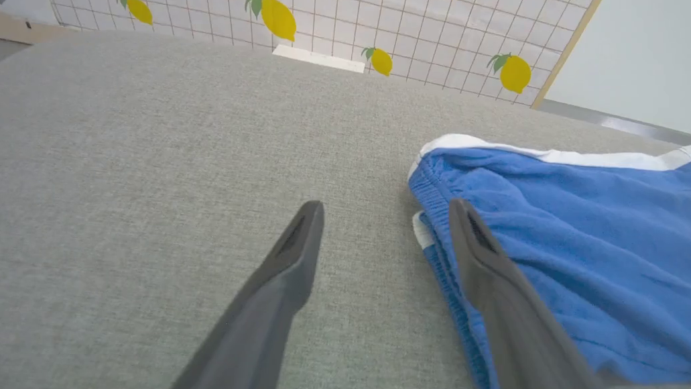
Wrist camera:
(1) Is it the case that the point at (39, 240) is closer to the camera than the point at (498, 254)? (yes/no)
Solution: no
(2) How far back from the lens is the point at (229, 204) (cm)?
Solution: approximately 18.1 cm
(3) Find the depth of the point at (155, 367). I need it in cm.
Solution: approximately 12.7 cm
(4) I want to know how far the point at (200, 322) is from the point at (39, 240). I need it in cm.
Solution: approximately 8.9 cm
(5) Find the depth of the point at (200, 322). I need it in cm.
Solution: approximately 13.9 cm
